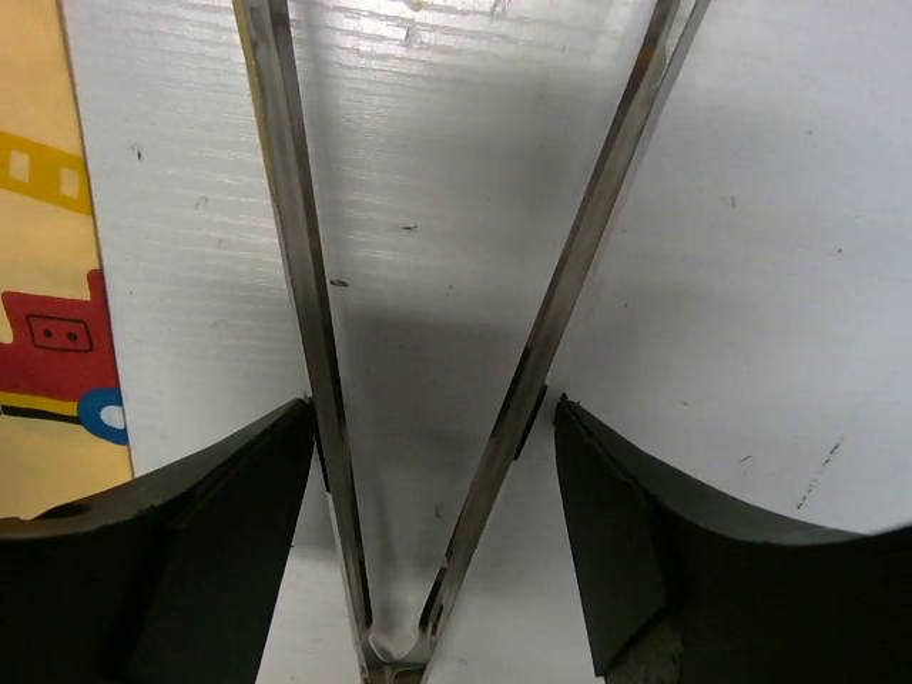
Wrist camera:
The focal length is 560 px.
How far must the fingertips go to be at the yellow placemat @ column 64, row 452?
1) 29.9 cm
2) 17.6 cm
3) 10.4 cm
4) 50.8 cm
3) 10.4 cm
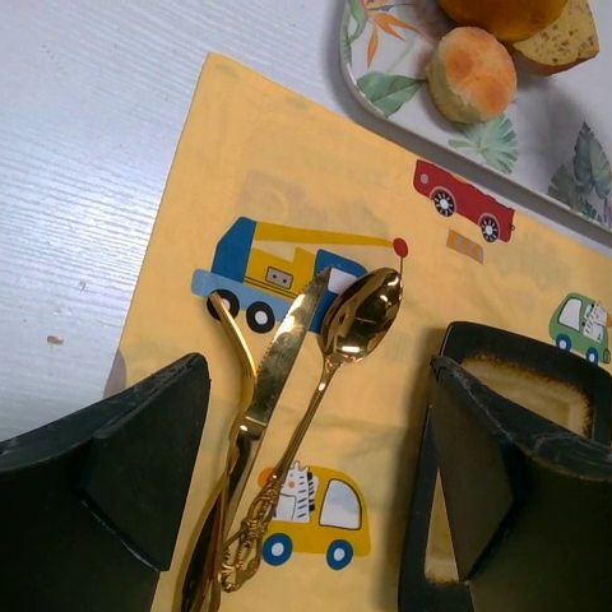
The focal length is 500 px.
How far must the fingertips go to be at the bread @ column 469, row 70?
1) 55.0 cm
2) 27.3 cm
2) 27.3 cm
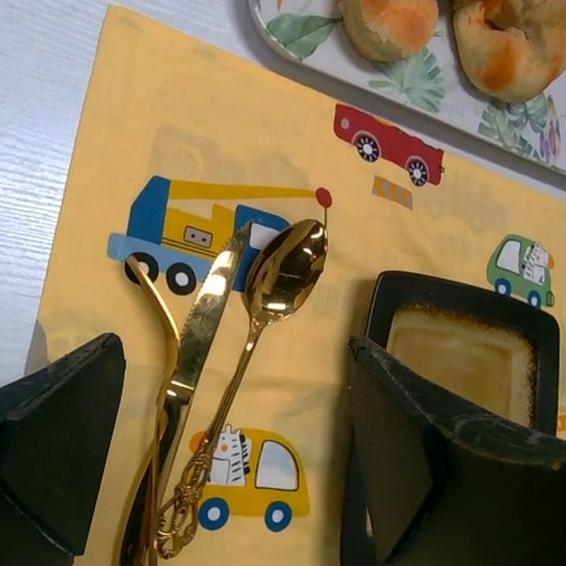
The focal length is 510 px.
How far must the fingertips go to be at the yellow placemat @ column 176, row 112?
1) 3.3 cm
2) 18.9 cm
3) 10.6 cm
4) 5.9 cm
2) 18.9 cm
